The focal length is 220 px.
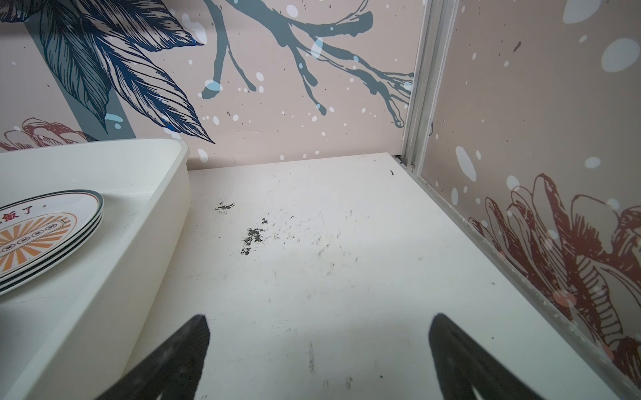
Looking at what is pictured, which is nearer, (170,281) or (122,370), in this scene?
(122,370)

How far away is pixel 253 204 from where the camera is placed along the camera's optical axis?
36.3 cm

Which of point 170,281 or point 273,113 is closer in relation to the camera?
point 170,281

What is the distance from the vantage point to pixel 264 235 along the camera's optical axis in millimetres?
306

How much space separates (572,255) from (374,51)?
1.310ft

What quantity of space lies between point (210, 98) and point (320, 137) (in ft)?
0.74

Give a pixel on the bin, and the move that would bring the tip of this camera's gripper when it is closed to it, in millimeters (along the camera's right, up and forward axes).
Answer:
[139,242], offset (-146, 15, 88)

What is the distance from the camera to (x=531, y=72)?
254 millimetres

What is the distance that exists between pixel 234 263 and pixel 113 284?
12.3 cm

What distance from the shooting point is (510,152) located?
292mm

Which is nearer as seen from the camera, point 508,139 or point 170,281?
point 170,281

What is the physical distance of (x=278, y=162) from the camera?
48.0cm

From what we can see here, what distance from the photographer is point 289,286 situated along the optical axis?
0.24 metres

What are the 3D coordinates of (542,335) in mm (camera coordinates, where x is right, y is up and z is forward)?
(195, -114, 197)

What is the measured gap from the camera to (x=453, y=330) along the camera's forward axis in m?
0.08

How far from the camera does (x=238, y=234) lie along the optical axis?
30.6cm

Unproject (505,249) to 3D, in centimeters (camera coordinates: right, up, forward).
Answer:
(26.3, -7.0, 31.8)

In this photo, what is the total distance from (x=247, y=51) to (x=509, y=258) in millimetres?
515
